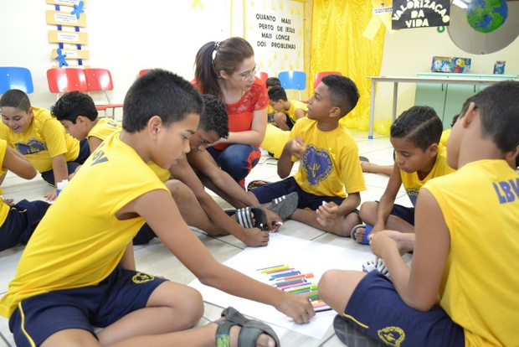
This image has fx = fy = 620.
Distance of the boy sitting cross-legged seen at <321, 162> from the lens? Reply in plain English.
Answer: Around 3.01 m.
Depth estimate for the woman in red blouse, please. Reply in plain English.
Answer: 3.30 m, roughly.
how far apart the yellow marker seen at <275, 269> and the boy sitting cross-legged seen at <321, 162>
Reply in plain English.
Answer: approx 0.71 m
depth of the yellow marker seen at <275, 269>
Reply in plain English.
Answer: 2.51 m.
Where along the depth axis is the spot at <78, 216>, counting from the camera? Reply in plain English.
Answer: Around 1.93 m.
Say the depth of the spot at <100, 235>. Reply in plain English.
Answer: Approximately 1.95 m.
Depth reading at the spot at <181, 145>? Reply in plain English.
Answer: Roughly 1.98 m from the viewpoint.
